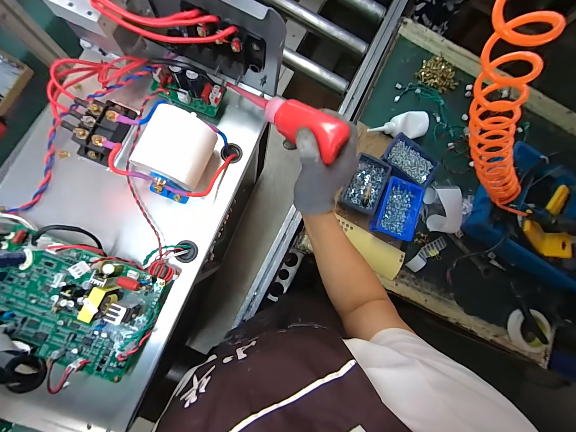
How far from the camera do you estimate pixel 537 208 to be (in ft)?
2.37

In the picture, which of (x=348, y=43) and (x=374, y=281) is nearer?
(x=374, y=281)

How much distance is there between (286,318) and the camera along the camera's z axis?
18.88 inches

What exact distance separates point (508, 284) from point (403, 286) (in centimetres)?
33.8

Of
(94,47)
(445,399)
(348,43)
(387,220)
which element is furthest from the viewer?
(348,43)

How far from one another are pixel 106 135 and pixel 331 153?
0.872 feet

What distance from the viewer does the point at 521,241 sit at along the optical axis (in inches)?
27.66

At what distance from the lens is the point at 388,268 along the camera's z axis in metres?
0.69

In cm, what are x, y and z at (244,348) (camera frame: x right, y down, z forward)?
(-5.0, 15.3, 30.0)

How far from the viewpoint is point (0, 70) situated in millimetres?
615

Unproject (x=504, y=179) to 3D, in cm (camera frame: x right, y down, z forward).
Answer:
(46.5, -7.9, 55.8)

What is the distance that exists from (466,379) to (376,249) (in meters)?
0.47

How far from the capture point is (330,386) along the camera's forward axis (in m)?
0.23

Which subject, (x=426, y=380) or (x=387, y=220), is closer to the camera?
(x=426, y=380)

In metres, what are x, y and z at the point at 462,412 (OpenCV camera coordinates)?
(0.131, 0.147, 0.194)

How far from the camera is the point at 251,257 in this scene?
67.0cm

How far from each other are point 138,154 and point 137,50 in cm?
13.7

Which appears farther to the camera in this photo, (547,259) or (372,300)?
(547,259)

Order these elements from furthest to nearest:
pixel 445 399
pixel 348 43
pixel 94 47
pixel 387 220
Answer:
pixel 348 43, pixel 387 220, pixel 94 47, pixel 445 399

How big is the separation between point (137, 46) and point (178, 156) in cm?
14.7

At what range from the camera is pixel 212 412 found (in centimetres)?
23.4

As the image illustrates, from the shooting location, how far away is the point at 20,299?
0.28 meters

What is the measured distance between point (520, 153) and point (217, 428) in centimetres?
92.2
